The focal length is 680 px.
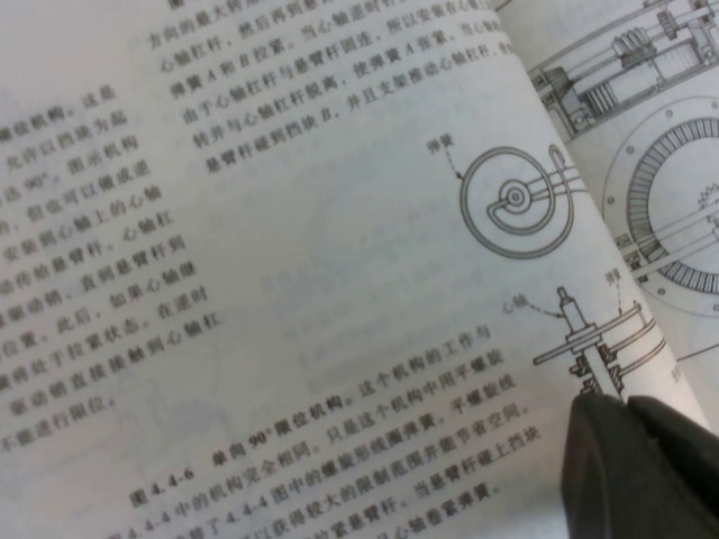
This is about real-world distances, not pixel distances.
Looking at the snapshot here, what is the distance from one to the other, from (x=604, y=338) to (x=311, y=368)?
6.2cm

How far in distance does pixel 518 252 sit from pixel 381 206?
0.03 m

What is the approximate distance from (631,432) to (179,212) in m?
0.09

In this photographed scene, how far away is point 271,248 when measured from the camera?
138 mm

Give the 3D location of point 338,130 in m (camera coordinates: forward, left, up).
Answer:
(0.144, 0.004, 0.031)

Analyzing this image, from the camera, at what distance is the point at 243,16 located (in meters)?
0.15

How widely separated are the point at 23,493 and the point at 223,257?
0.187 ft

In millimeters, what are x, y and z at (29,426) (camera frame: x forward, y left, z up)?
(128, 61, -28)

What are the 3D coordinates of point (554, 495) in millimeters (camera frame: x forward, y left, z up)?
(135, -39, -43)

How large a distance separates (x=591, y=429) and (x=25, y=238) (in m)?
0.11

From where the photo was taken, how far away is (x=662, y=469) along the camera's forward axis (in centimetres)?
8.6

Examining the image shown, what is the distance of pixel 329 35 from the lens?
0.15 m

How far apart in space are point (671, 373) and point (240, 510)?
0.312 ft

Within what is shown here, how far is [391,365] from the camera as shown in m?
0.14

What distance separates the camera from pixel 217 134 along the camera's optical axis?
0.14 meters

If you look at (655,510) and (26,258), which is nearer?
(655,510)

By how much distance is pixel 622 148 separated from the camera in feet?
0.54

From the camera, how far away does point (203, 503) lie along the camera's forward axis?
0.424 ft

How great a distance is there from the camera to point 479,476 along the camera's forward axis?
0.13 metres

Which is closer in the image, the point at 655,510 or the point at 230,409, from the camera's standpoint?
the point at 655,510
